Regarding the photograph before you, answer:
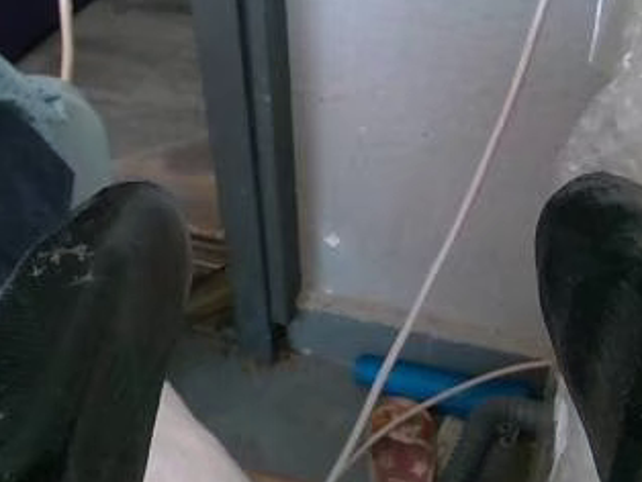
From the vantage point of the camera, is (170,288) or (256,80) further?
(256,80)

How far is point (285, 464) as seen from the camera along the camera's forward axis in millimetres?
981

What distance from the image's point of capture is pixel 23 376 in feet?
0.211

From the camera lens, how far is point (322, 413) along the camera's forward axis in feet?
3.308

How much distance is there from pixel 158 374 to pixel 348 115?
76.7 cm

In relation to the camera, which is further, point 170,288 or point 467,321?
point 467,321

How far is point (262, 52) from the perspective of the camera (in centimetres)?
78.9

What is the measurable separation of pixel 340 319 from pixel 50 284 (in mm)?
929

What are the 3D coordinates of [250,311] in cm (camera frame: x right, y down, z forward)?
(-8.3, 8.3, 100.1)

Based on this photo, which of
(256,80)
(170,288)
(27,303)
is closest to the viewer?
(27,303)

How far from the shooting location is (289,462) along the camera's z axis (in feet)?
3.221

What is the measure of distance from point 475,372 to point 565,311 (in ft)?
2.959

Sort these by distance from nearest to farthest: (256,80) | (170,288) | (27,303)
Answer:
(27,303)
(170,288)
(256,80)

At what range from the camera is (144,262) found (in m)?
0.084

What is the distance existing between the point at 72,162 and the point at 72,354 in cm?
36.5

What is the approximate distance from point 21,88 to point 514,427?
28.09 inches

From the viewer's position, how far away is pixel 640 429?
7.9cm

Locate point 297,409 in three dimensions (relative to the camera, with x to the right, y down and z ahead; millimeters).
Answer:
(-27, 201, 1015)

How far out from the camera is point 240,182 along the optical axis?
87.7 cm

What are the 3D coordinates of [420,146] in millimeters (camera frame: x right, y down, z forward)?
(101, -96, 835)

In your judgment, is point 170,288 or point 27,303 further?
point 170,288

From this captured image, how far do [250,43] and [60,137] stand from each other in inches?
16.36

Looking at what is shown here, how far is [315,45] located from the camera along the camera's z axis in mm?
810
